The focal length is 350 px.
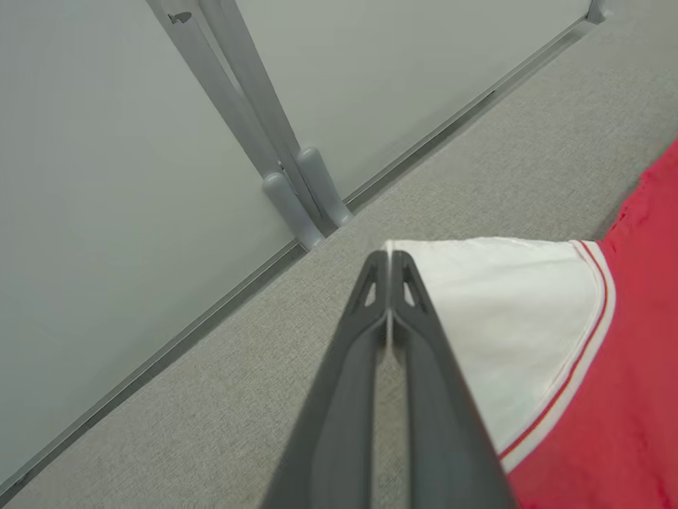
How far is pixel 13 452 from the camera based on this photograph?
0.57 m

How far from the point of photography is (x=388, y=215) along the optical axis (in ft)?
1.01

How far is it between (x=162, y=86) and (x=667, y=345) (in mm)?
503

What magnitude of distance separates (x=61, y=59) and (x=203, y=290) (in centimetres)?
38.0

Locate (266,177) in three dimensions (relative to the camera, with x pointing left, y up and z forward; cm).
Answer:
(11.1, 12.0, 55.0)

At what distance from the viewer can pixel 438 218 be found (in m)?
0.29

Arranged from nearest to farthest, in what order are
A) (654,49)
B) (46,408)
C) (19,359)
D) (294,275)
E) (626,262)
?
(626,262) → (294,275) → (654,49) → (19,359) → (46,408)

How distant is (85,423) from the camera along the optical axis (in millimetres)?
624

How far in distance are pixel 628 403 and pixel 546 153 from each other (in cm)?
21.7

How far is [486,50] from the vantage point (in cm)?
66.8

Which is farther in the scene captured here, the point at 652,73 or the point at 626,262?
the point at 652,73

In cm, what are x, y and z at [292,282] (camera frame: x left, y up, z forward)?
(3.8, -2.3, 29.6)

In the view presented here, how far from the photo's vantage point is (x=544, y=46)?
76.6cm

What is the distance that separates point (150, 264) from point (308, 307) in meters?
0.35

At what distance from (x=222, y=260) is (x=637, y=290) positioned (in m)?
0.56

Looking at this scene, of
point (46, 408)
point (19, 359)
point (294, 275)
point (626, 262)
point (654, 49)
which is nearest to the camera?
point (626, 262)

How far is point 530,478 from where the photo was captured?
0.570ft

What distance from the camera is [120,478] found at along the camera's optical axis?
9.67 inches

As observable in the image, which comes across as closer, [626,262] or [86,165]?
[626,262]

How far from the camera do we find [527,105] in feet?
1.12

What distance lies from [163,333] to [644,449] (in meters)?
0.65

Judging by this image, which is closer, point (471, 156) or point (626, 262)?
point (626, 262)

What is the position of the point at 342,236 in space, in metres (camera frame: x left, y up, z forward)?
(-0.004, 0.016, 0.310)
